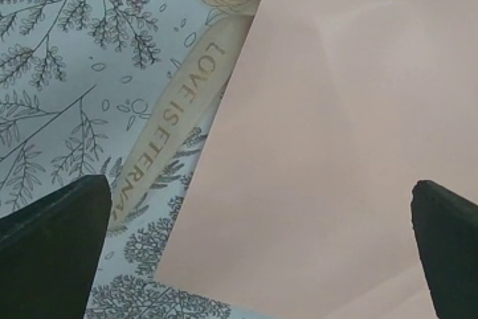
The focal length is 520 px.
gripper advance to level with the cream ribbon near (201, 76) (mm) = 116
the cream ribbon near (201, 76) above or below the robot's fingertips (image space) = above
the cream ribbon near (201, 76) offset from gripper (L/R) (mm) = left by 32
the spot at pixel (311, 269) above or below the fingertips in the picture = below
